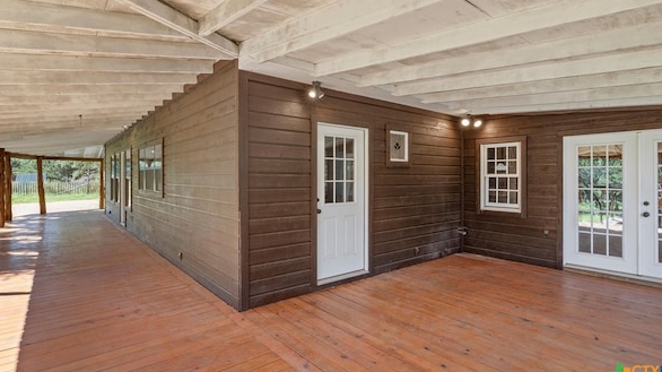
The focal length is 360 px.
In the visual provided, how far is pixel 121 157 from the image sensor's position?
369 inches

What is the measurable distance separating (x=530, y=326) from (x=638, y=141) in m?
3.11

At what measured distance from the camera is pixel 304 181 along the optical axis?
4.02 metres

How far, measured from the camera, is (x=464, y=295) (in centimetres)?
391

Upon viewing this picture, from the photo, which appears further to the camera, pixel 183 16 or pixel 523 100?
pixel 523 100

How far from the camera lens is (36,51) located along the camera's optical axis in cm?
276

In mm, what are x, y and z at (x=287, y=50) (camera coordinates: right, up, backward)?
(-350, 1095, -2900)

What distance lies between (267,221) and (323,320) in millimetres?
1151

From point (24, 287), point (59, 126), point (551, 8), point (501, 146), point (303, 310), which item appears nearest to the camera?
point (551, 8)

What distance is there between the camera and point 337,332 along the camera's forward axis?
3.00m

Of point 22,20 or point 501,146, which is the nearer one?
point 22,20

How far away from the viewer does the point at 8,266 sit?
530 centimetres

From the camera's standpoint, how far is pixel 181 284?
434 centimetres

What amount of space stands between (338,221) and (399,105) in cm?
192

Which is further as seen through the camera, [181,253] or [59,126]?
[59,126]

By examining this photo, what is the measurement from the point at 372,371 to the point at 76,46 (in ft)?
10.7

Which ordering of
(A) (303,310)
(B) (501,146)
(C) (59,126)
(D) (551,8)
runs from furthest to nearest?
1. (C) (59,126)
2. (B) (501,146)
3. (A) (303,310)
4. (D) (551,8)

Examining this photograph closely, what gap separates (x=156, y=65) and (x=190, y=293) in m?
2.44

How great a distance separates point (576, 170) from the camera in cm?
499

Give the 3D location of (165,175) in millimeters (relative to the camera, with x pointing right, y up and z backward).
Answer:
(-2600, 157, -5669)

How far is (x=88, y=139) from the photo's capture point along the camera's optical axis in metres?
10.4

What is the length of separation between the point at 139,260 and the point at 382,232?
12.4 ft

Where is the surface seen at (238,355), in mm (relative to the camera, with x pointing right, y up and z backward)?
(-679, -1254, -2635)
